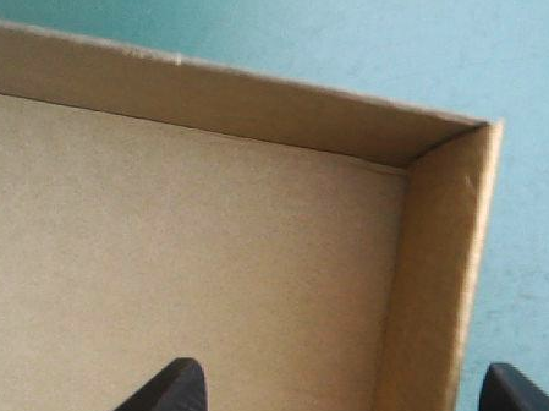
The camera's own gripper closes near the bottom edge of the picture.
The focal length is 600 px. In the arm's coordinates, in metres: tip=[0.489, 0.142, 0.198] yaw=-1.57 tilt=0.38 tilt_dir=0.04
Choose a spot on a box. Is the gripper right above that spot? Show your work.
Box: pixel (154, 208)
Going straight down, the gripper lands at: (343, 332)
Error right in the picture ~ -0.072 m
Error up in the picture ~ 0.046 m
Picture right, in the arm's axes = (cos(yaw), sin(yaw)) = (cos(-1.57), sin(-1.57)) = (0.001, -1.000)
Picture up, in the arm's axes = (-sin(yaw), cos(yaw)) = (1.000, 0.001)
Move = error right * picture right + error up * picture up = -0.072 * (0.001, -1.000) + 0.046 * (1.000, 0.001) = (0.046, 0.072) m
New position = tip + move = (0.489, 0.142) + (0.046, 0.072) = (0.535, 0.214) m
Length of the move = sqrt(0.046**2 + 0.072**2) = 0.085 m
Lined up (within 0.02 m)? 0.085 >= 0.02, so no
